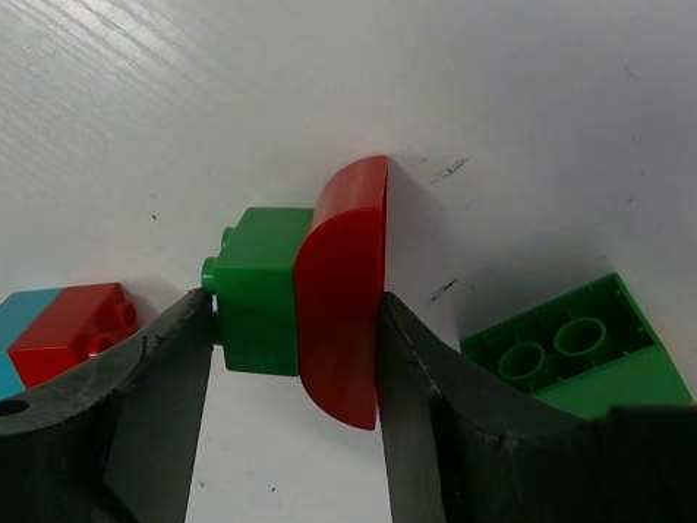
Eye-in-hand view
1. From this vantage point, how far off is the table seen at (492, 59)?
It's 13.3 cm away.
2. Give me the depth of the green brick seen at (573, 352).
That's 15.5 cm.
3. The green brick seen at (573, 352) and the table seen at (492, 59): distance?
They're about 7.8 cm apart.
